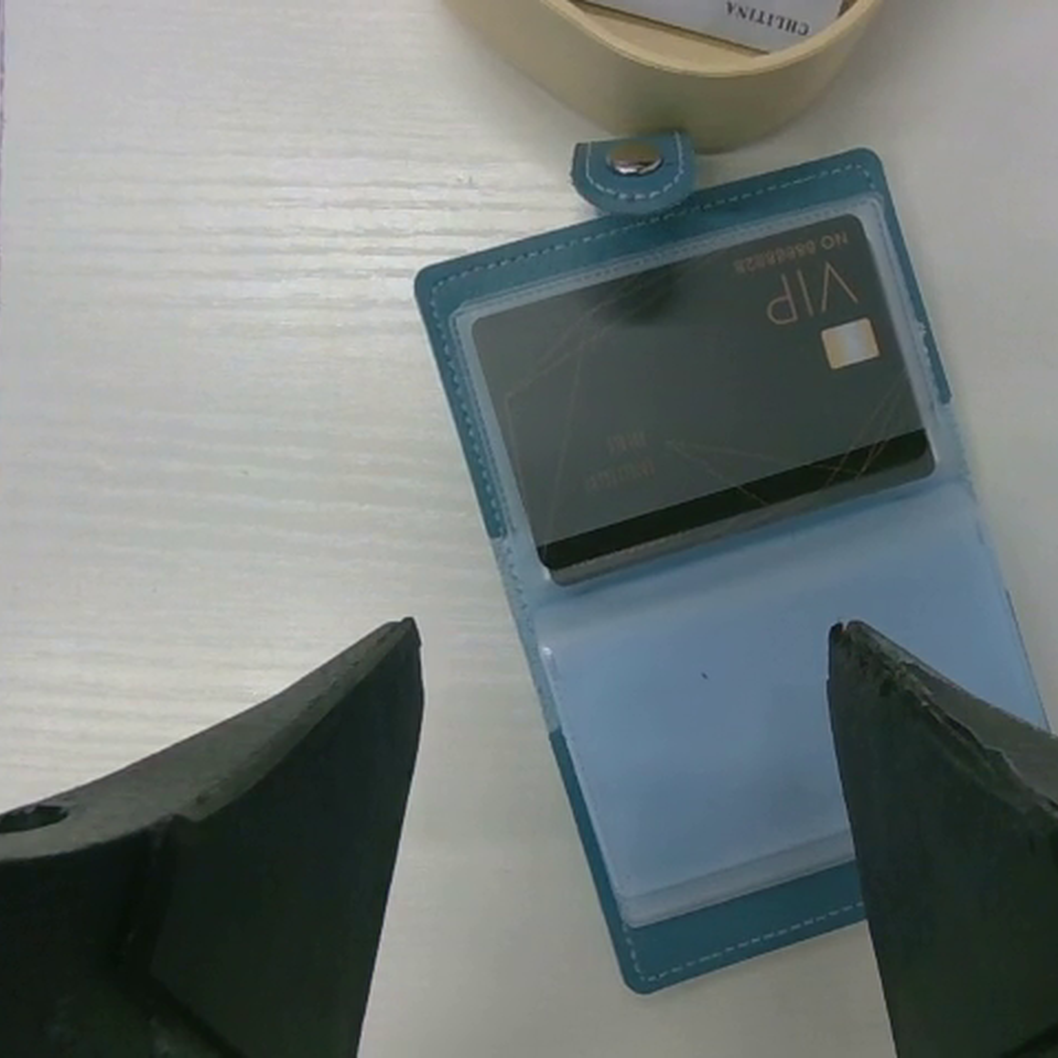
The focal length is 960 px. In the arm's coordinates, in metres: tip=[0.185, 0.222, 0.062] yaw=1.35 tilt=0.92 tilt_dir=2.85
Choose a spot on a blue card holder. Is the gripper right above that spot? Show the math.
Blue card holder: at (673, 638)
Where the gripper would land: (605, 621)
Offset right in the picture ≈ 0.014 m
Offset up in the picture ≈ -0.003 m
Picture right, in the arm's axes = (cos(yaw), sin(yaw)) = (cos(1.35), sin(1.35)) = (0.219, 0.976)
Picture up, in the arm's axes = (-sin(yaw), cos(yaw)) = (-0.976, 0.219)
Move = offset right × picture right + offset up × picture up = 0.014 × (0.219, 0.976) + (-0.003) × (-0.976, 0.219) = (0.006, 0.013) m
New position = tip + move = (0.185, 0.222) + (0.006, 0.013) = (0.191, 0.235) m
Length of the move = √(0.006² + 0.013²) = 0.014 m
Lined up (within 0.02 m)? 0.014 < 0.02, so yes
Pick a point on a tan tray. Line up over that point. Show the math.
Tan tray: at (653, 78)
Where the gripper would land: (605, 621)
Offset right in the picture ≈ 0.009 m
Offset up in the picture ≈ 0.103 m
Picture right, in the arm's axes = (cos(yaw), sin(yaw)) = (cos(1.35), sin(1.35)) = (0.219, 0.976)
Picture up, in the arm's axes = (-sin(yaw), cos(yaw)) = (-0.976, 0.219)
Move = offset right × picture right + offset up × picture up = 0.009 × (0.219, 0.976) + 0.103 × (-0.976, 0.219) = (-0.099, 0.031) m
New position = tip + move = (0.185, 0.222) + (-0.099, 0.031) = (0.086, 0.253) m
Length of the move = √((-0.099)² + 0.031²) = 0.104 m
Already lined up (within 0.02 m)? 0.104 ≥ 0.02, so no
